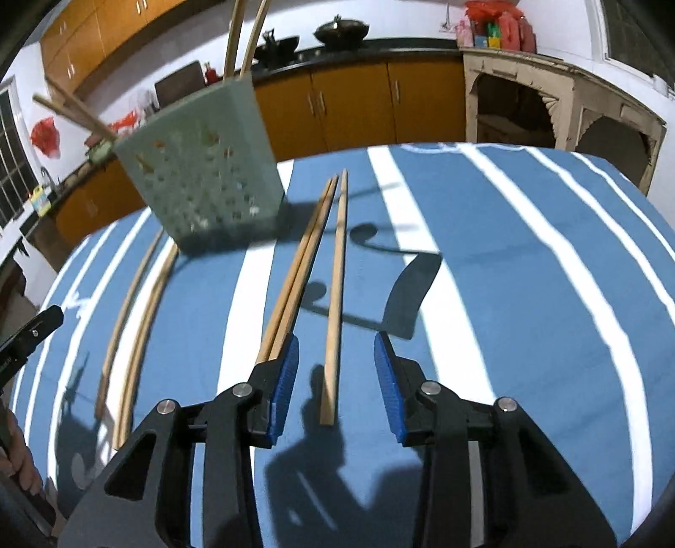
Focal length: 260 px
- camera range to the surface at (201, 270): 22.6 centimeters
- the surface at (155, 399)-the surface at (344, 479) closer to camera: The surface at (344, 479)
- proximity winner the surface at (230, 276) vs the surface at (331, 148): The surface at (230, 276)
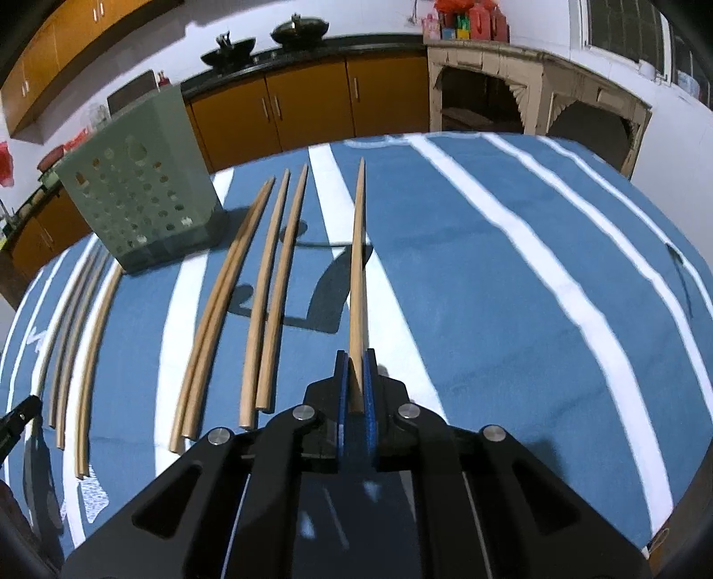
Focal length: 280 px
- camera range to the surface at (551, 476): 4.4 centimeters
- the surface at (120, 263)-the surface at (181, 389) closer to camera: The surface at (181, 389)
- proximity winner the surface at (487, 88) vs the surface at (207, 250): The surface at (207, 250)
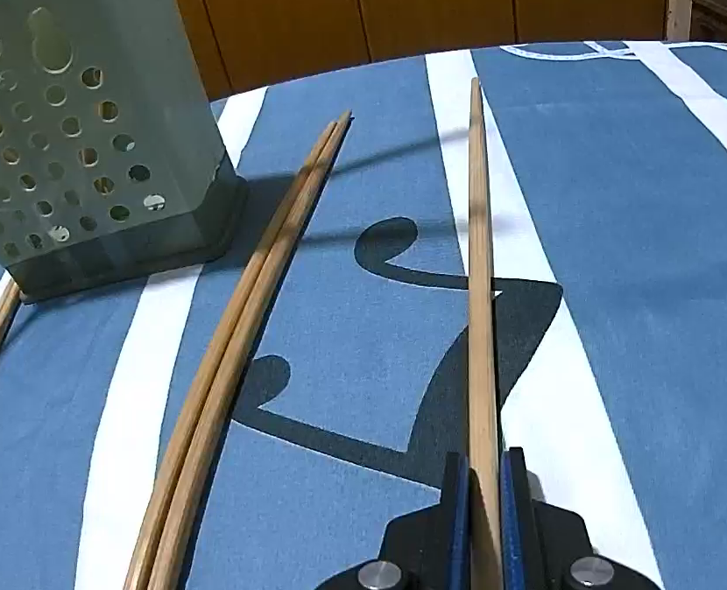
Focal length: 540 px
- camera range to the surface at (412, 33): 128.4 centimeters
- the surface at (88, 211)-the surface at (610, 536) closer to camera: The surface at (610, 536)
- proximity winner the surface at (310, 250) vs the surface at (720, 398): The surface at (720, 398)
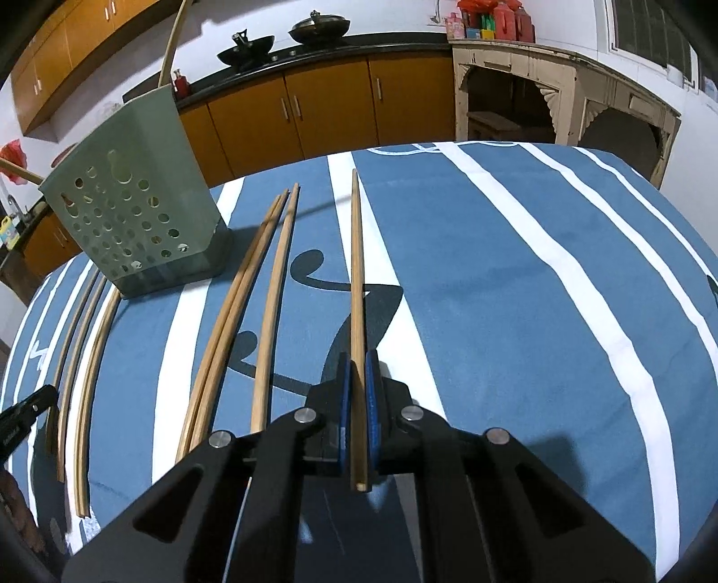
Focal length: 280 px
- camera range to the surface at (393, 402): 8.3 centimeters
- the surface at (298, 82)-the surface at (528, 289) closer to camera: The surface at (528, 289)
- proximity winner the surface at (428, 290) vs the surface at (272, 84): The surface at (428, 290)
